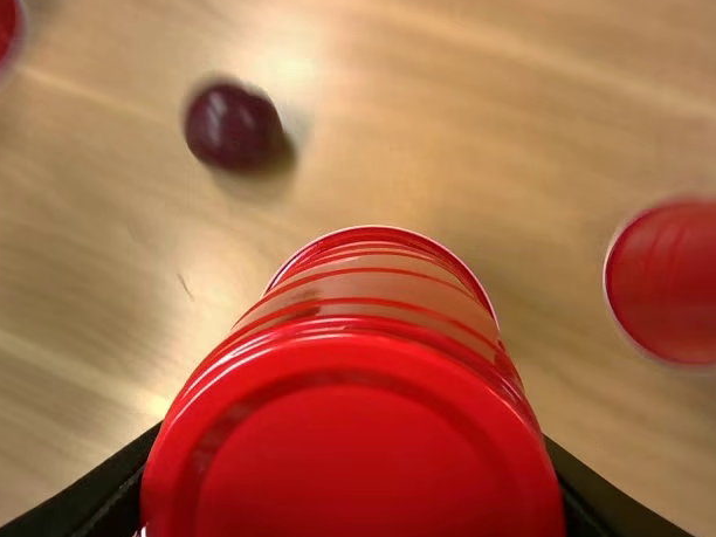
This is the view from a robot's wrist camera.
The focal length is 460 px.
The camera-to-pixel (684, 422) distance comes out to 25 centimeters.
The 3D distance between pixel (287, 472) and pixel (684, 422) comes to 27 centimeters.
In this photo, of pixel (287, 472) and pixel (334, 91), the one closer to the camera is pixel (287, 472).
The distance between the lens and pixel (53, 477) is 27 centimeters.
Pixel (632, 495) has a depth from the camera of 25 centimeters.
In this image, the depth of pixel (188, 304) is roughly 27 centimeters.
